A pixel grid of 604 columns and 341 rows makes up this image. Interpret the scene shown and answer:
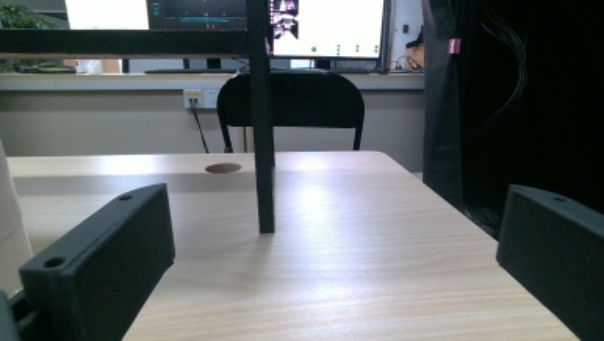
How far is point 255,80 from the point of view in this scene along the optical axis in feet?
0.961

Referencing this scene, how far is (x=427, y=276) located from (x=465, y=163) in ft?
3.834

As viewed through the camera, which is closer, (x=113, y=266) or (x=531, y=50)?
(x=113, y=266)

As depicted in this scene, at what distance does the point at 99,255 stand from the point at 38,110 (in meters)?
1.642

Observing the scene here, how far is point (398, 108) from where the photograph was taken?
144.7cm

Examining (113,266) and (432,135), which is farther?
(432,135)

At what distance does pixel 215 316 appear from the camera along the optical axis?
203 millimetres

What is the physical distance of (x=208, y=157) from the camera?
563mm

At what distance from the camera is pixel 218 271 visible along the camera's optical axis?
0.248 meters

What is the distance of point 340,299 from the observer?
218 millimetres

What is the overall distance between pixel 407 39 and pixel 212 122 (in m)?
3.339

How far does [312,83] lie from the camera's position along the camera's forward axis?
930 mm

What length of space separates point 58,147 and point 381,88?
1.347 m

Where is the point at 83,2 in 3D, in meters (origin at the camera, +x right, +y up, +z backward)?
(-2.351, 1.813, -3.659)

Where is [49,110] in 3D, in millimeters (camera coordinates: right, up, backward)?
(-1000, 238, -1341)

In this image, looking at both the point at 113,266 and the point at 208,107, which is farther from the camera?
the point at 208,107

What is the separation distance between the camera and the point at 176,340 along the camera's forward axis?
0.184 meters

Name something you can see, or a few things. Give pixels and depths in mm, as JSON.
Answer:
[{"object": "wall socket", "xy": [194, 97], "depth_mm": 1381}, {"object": "office chair", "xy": [290, 104], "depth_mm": 950}]
